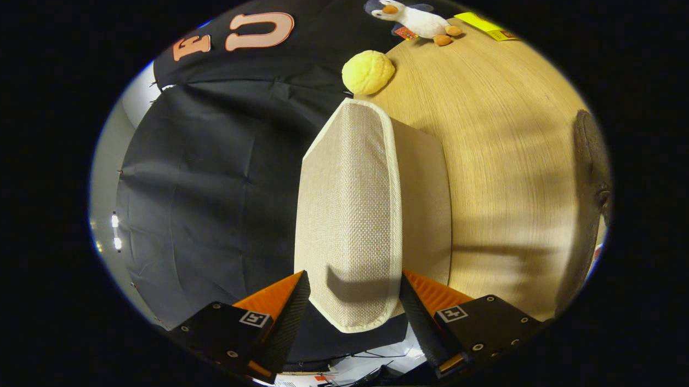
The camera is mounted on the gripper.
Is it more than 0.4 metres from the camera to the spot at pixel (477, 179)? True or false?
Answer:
false
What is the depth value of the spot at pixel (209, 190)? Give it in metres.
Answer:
0.526 metres
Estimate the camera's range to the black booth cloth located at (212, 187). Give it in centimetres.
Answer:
53.2 centimetres
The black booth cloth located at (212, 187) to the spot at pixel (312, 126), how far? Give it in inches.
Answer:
19.9 inches
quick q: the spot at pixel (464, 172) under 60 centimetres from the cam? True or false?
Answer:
true
